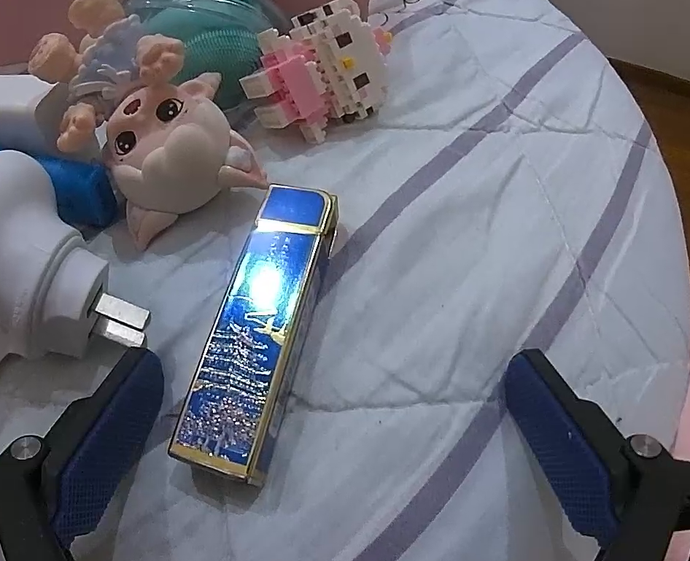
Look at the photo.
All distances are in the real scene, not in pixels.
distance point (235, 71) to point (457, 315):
11.1 centimeters
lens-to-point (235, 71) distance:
14.4 centimeters
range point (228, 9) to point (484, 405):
15.0 centimeters
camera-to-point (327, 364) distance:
11.1 centimeters
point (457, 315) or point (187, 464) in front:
point (187, 464)
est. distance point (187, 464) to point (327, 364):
4.2 centimeters
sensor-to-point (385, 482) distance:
9.8 centimeters
